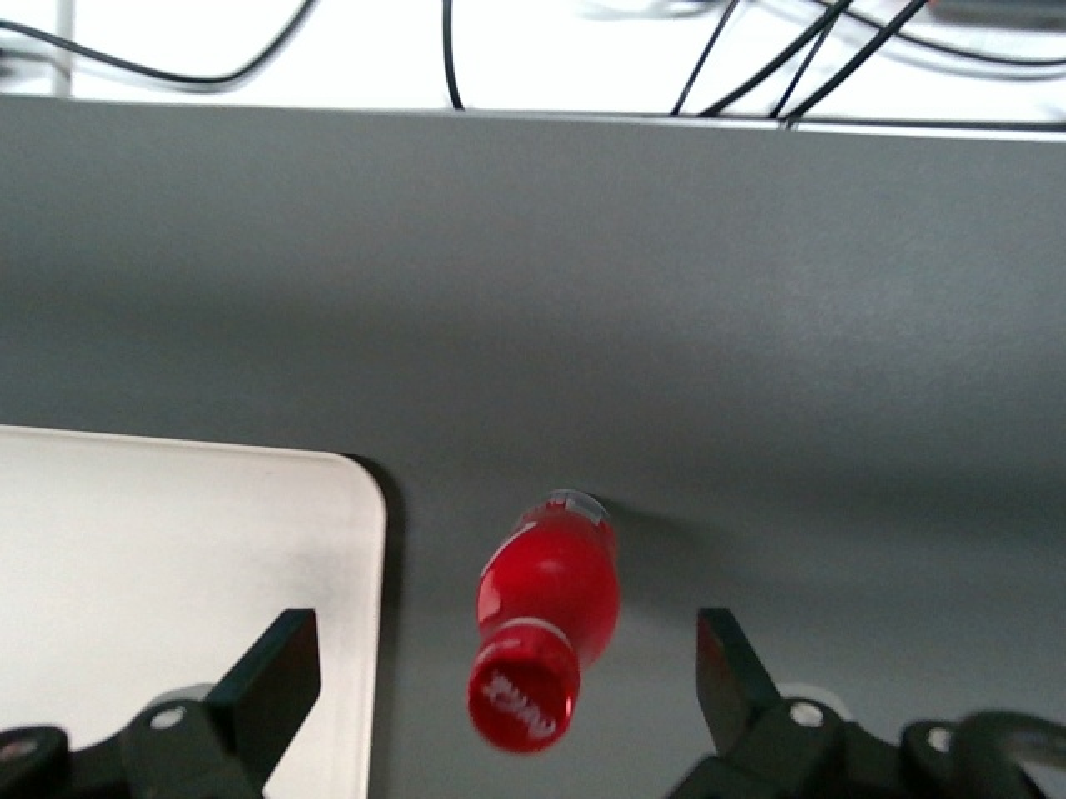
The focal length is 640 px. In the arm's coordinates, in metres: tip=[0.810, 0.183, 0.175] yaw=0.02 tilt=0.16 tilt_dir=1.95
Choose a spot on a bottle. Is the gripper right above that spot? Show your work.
Bottle: at (550, 583)
Where the gripper would land: (521, 566)
Offset right in the image ≈ 0.009 m
Offset up in the image ≈ -0.004 m
Image right, in the arm's axes = (cos(yaw), sin(yaw)) = (cos(0.02), sin(0.02)) = (1.000, 0.020)
Image up, in the arm's axes = (-sin(yaw), cos(yaw)) = (-0.020, 1.000)
Move = offset right × image right + offset up × image up = 0.009 × (1.000, 0.020) + (-0.004) × (-0.020, 1.000) = (0.009, -0.004) m
Goal = tip + move = (0.810, 0.183) + (0.009, -0.004) = (0.819, 0.179) m
Distance to move = √(0.009² + (-0.004)²) = 0.010 m
Lined up (within 0.02 m)? 0.010 < 0.02, so yes
